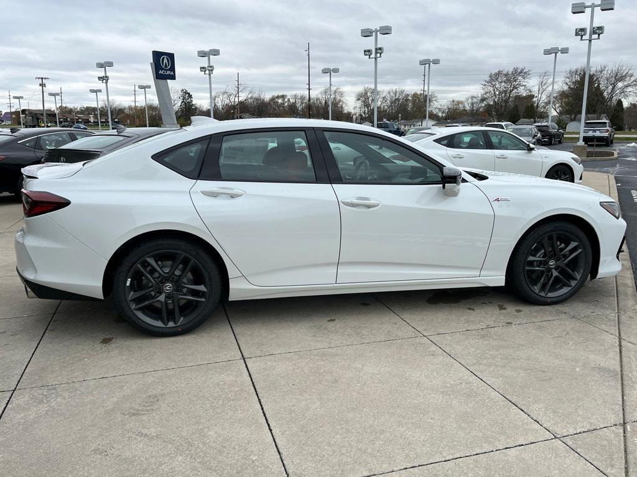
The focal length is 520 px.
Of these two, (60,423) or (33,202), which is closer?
(60,423)

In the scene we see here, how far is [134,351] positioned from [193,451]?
1324 millimetres

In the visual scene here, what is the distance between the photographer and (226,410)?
9.42ft

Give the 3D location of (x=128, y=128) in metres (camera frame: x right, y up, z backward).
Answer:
(-3.51, 2.03, -9.70)

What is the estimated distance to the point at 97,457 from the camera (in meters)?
2.47

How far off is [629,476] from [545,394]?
71 cm

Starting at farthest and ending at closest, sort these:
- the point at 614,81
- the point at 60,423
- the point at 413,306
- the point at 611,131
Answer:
1. the point at 614,81
2. the point at 611,131
3. the point at 413,306
4. the point at 60,423

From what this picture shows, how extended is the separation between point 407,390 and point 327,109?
74727 millimetres

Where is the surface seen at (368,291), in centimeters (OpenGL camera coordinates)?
(40, -42, -415)

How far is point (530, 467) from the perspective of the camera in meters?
2.41

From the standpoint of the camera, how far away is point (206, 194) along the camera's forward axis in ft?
12.2

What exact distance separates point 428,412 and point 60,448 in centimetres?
188

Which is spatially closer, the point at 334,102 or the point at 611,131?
the point at 611,131

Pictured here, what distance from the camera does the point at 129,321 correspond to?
372cm

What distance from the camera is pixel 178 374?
3.29m

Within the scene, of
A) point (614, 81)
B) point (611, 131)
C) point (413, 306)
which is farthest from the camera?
point (614, 81)

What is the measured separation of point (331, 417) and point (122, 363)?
59.0 inches

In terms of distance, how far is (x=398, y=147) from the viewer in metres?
4.20

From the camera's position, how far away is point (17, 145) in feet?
33.7

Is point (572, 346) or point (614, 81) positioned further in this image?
point (614, 81)

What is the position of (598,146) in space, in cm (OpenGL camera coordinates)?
(1965, 648, -3678)

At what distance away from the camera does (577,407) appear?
115 inches

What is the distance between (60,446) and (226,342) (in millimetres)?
1388
